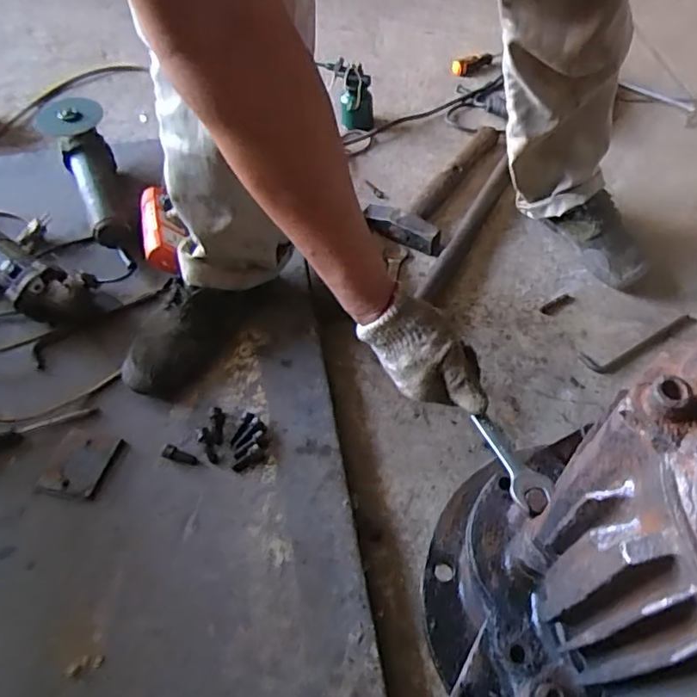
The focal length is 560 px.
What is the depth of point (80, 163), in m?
0.833
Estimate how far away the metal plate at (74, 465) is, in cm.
65.4
